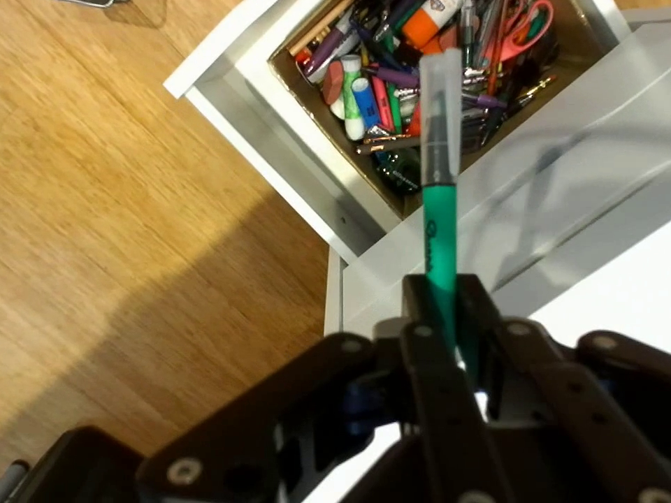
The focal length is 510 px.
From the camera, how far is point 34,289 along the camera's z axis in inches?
41.71

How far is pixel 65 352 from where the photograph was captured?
44.08 inches

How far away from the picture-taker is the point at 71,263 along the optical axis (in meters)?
1.034

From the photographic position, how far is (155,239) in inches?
39.83

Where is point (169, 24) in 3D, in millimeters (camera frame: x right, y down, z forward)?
(-273, -375, 857)

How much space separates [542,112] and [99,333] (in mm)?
997

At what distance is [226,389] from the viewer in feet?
3.797

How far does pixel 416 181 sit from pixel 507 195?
0.183 meters

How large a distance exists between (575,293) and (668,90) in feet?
0.550

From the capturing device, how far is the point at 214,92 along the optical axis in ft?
1.594

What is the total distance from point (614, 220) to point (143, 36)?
851mm

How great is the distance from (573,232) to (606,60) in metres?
0.236

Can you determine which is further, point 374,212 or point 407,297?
point 374,212

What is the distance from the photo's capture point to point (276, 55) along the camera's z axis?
0.453m

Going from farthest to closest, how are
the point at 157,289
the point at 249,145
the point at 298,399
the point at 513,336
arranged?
the point at 157,289 > the point at 249,145 > the point at 513,336 > the point at 298,399

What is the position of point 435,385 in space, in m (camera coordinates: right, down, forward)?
(0.019, 0.026, 0.098)

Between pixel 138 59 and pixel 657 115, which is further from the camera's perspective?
pixel 138 59

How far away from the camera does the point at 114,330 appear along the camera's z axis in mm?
1097

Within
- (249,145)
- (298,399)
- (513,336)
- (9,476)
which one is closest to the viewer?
(298,399)

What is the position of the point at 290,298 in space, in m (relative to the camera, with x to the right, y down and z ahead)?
(-0.093, 0.098, 1.062)

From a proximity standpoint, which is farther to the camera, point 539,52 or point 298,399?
point 539,52

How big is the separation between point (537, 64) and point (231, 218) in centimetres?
64.8

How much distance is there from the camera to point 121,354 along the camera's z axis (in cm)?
112.2
